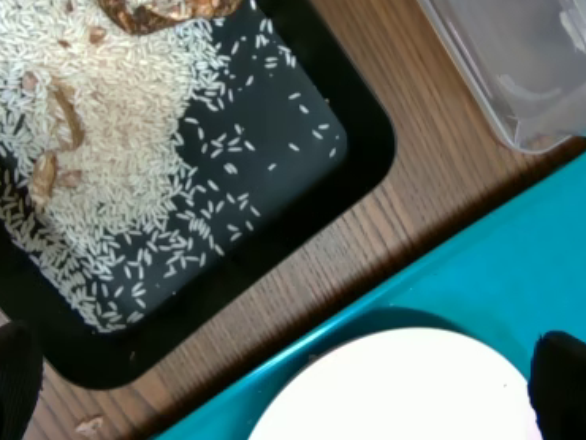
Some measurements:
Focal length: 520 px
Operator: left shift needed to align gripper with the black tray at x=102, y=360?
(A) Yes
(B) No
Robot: A
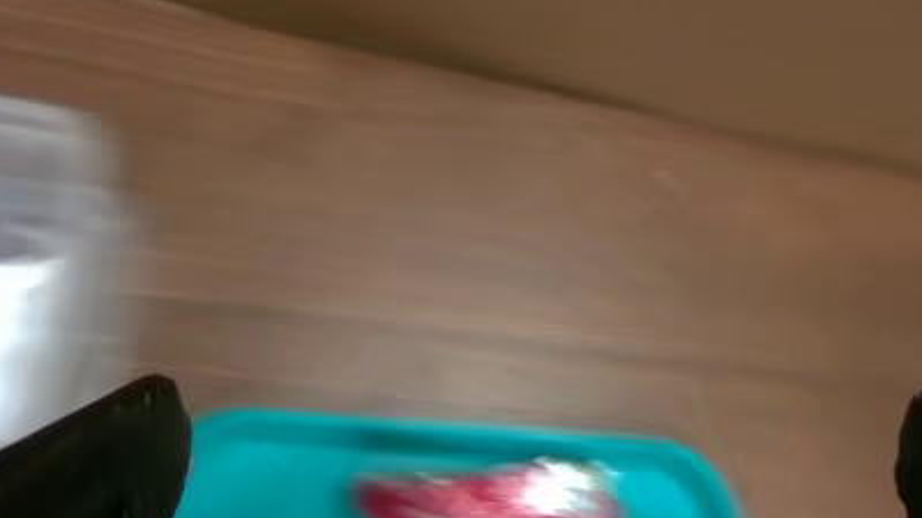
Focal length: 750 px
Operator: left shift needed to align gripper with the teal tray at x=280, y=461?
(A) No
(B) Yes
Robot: B
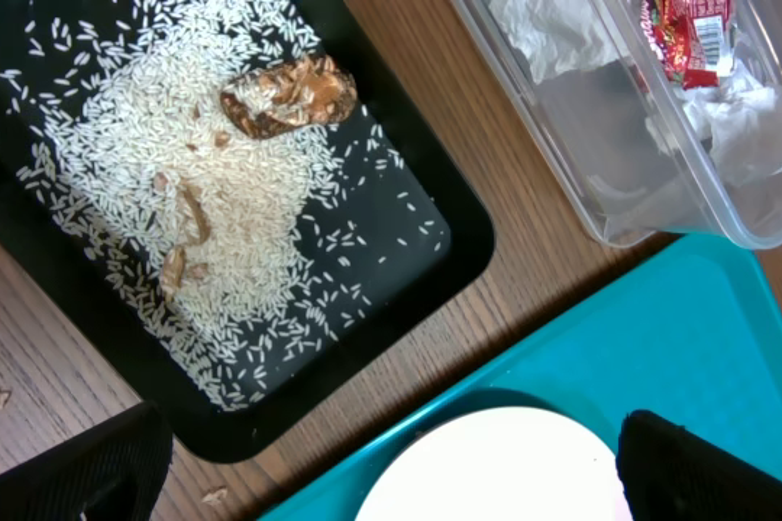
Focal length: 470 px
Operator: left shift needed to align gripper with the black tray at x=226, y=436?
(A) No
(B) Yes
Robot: B
